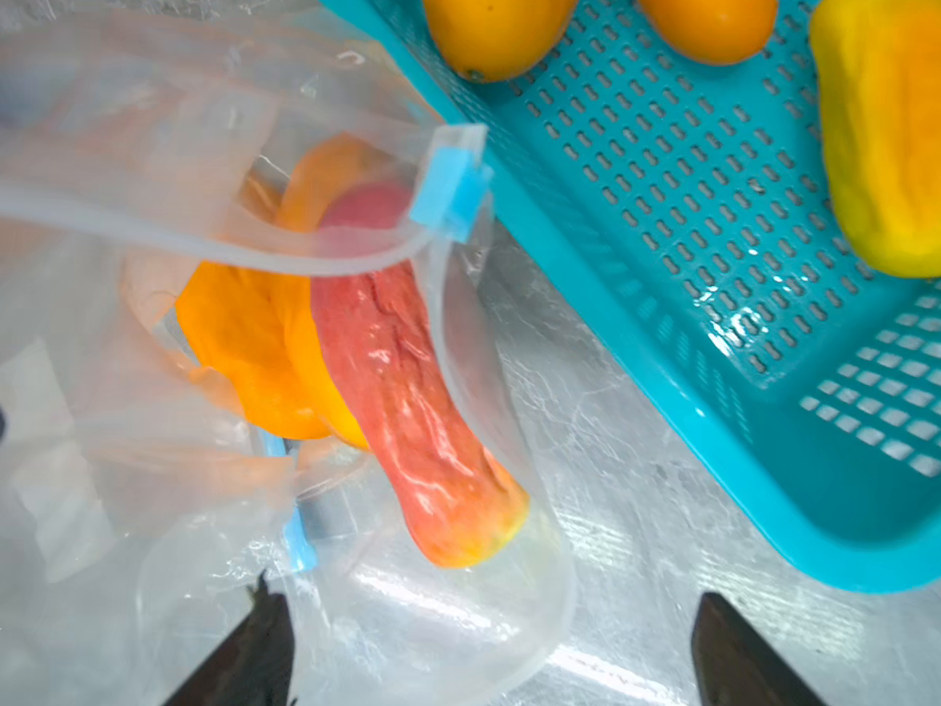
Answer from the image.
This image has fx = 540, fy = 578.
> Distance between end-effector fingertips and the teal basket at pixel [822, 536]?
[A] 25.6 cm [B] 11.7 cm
[B]
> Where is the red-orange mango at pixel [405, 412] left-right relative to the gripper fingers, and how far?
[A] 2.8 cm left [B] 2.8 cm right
[A]
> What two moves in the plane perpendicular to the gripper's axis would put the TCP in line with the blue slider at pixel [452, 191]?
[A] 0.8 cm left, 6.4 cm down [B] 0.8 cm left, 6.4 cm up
[B]
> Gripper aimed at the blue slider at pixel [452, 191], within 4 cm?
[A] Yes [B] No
[B]
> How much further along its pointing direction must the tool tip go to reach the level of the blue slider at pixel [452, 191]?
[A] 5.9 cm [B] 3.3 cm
[B]
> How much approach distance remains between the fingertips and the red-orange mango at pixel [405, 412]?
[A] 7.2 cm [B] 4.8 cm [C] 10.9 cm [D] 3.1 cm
[A]
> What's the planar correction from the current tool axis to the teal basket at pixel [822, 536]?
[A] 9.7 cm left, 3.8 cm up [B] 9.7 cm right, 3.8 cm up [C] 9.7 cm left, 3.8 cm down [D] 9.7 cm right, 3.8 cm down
[D]
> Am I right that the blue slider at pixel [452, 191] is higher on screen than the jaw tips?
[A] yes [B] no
[A]
